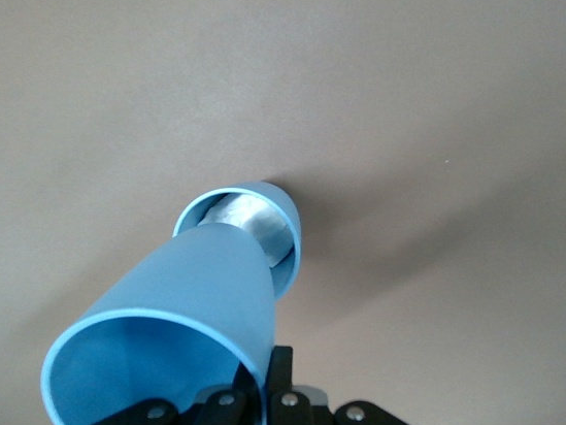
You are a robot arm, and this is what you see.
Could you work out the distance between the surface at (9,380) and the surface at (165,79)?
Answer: ~354 millimeters
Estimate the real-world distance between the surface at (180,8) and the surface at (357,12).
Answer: ~137 millimeters
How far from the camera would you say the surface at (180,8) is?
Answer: ~319 millimeters
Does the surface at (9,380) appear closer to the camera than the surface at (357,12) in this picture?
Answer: no
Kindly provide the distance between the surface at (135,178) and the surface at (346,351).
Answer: ~246 millimeters
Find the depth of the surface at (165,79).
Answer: ~332 millimeters
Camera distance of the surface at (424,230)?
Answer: ~331 millimeters
